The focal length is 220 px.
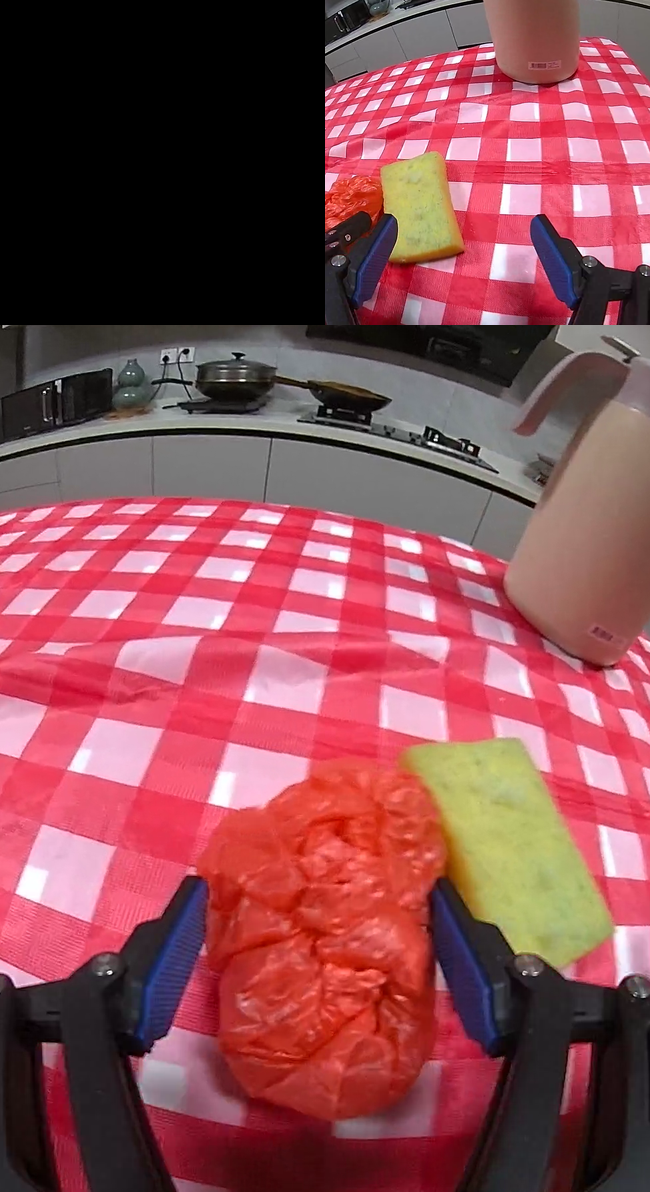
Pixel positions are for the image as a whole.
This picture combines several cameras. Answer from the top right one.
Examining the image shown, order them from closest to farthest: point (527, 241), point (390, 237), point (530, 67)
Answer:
point (390, 237) < point (527, 241) < point (530, 67)

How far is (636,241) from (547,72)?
21.9 centimetres

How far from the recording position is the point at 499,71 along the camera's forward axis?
312mm

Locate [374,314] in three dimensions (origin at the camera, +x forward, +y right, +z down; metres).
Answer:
(0.134, -0.094, 0.135)

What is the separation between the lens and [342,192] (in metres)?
0.165

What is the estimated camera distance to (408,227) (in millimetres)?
160

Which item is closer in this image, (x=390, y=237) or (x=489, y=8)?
(x=390, y=237)

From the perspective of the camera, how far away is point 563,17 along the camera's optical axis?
0.197 metres

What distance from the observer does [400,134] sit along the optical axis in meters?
0.258

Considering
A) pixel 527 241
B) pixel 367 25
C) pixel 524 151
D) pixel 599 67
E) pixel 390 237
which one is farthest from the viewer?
pixel 367 25

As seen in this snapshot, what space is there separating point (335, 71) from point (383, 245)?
88.65 inches

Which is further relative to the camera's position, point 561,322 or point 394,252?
point 394,252

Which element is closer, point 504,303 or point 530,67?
point 504,303

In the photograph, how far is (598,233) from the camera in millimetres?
152

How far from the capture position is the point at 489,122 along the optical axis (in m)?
0.245

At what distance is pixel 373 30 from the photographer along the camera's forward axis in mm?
1292

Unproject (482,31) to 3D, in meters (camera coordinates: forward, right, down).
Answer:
(1.292, -0.008, -0.911)

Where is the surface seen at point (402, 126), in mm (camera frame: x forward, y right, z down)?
(259, -110, -47)

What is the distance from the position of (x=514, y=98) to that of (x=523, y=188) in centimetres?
12.8

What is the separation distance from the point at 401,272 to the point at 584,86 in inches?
11.98

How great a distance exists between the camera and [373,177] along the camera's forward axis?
0.742 ft

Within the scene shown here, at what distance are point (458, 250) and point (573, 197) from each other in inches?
4.17

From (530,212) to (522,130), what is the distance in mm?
95
